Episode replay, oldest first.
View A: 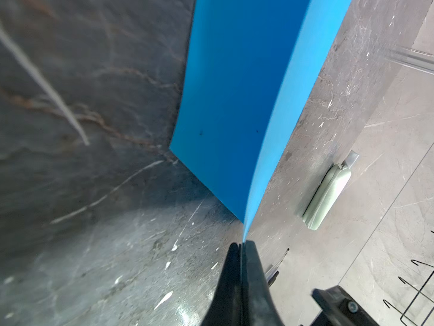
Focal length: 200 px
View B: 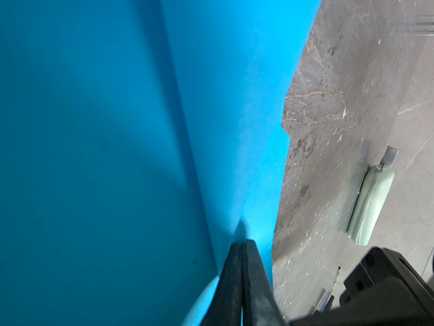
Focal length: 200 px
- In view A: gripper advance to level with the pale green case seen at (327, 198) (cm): 30.4
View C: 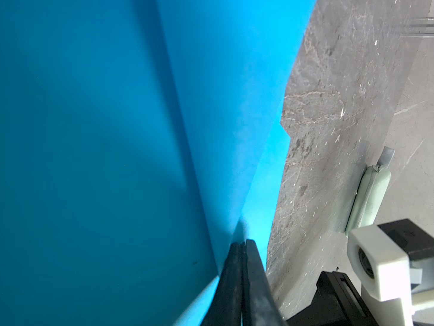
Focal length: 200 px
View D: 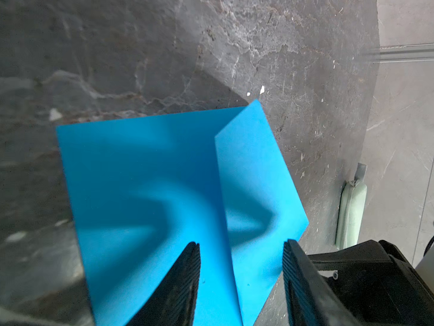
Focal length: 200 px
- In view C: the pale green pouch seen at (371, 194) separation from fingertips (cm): 40.5
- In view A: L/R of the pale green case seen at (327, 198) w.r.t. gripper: right
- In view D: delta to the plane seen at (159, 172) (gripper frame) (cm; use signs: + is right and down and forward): [-3.5, -3.7, 1.1]
